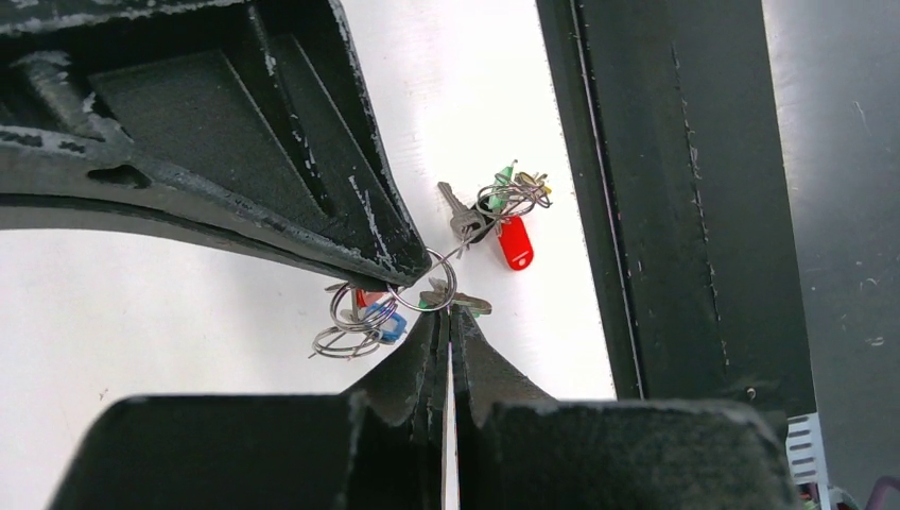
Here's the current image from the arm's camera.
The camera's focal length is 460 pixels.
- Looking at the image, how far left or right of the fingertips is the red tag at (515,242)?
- 45mm right
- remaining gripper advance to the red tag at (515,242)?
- 150mm
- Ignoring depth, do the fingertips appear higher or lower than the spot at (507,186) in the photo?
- lower
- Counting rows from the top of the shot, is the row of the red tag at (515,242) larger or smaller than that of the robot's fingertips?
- smaller
